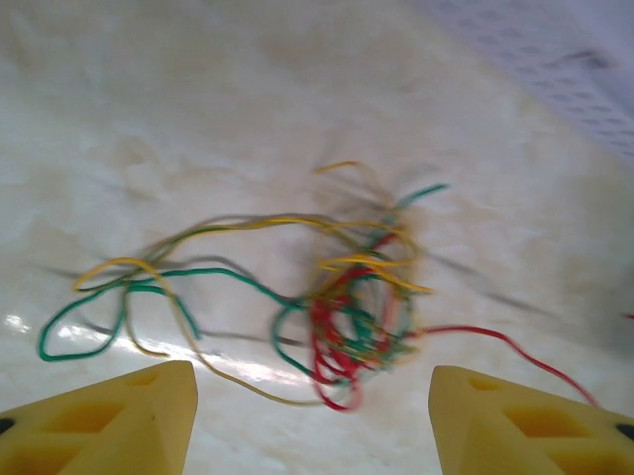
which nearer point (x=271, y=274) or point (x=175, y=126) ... Point (x=175, y=126)
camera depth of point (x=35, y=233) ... 17.4 centimetres
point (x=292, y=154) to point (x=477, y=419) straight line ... 15.9 centimetres
